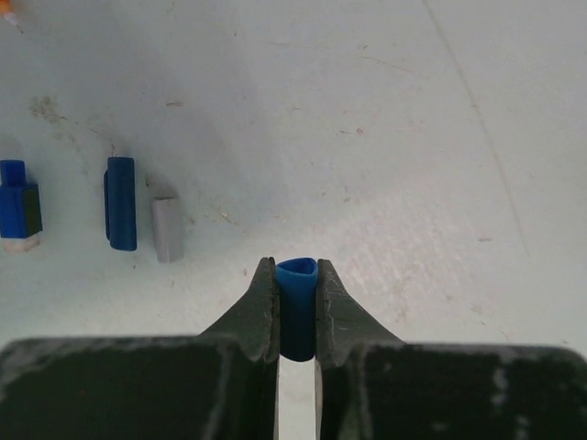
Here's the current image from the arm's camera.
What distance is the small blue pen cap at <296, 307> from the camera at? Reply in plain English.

The small blue pen cap at <296, 307> lies at roughly 11.3 cm from the camera.

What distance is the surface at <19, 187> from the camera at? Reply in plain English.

The surface at <19, 187> lies at roughly 17.2 cm from the camera.

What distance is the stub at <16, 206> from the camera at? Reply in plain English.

The stub at <16, 206> lies at roughly 17.1 cm from the camera.

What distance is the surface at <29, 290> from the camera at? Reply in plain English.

The surface at <29, 290> lies at roughly 19.3 cm from the camera.

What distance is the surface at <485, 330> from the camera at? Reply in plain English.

The surface at <485, 330> lies at roughly 21.0 cm from the camera.

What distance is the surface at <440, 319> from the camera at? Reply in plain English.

The surface at <440, 319> lies at roughly 20.7 cm from the camera.

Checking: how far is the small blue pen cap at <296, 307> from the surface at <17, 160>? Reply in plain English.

Measured point to point, the small blue pen cap at <296, 307> and the surface at <17, 160> are 14.5 cm apart.

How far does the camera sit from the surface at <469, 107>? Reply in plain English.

The z-distance from the camera to the surface at <469, 107> is 18.4 cm.

